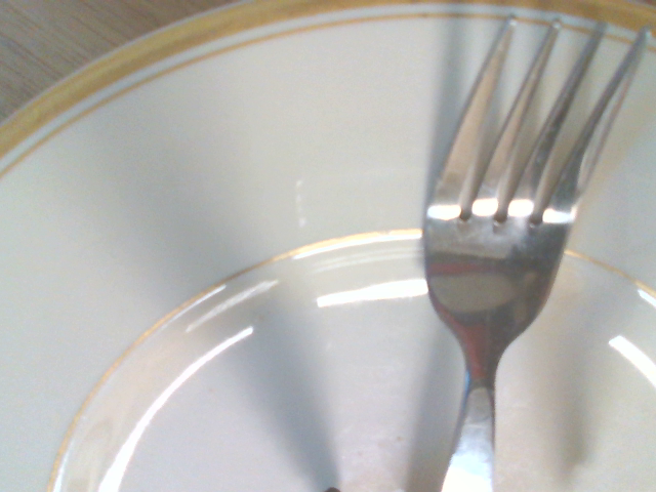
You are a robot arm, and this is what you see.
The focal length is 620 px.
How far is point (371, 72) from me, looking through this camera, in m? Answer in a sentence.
From where the picture was taken, point (371, 72) is about 0.106 m away.
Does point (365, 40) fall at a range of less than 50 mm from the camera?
No.
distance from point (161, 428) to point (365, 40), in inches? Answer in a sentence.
Taking depth into account, point (161, 428) and point (365, 40) are 3.6 in apart.
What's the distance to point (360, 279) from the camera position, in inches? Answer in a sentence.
In camera coordinates, point (360, 279) has a depth of 5.0 in.
